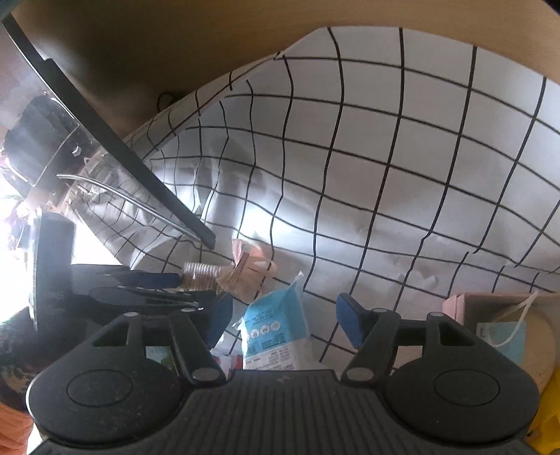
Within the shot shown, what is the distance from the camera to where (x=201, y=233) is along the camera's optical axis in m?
0.205

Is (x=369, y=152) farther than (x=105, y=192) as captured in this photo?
No

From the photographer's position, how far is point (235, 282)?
0.275 m

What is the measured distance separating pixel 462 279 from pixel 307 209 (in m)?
0.157

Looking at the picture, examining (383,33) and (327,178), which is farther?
(327,178)

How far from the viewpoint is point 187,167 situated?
30.6cm

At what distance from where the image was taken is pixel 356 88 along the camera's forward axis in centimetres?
14.8

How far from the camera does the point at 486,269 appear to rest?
18.2cm

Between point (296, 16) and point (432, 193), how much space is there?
153 mm

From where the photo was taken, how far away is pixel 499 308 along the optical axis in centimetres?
14.3

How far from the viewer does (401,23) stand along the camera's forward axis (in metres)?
0.093

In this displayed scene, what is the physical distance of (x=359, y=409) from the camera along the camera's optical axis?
4.4 centimetres

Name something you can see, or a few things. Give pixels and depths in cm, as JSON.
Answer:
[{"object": "pink box", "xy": [497, 312], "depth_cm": 14.4}, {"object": "checked cloth", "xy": [385, 175], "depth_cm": 18.2}, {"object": "swab pack", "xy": [199, 275], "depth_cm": 29.5}, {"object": "blue packet", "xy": [276, 326], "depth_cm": 22.7}]

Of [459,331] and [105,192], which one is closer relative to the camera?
[459,331]

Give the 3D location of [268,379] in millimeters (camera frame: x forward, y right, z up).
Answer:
(54, -5, -33)

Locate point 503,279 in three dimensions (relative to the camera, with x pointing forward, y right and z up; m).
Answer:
(0.178, 0.197, -0.040)

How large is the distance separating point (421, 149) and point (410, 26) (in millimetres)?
85

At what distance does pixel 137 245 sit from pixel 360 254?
29.7 cm
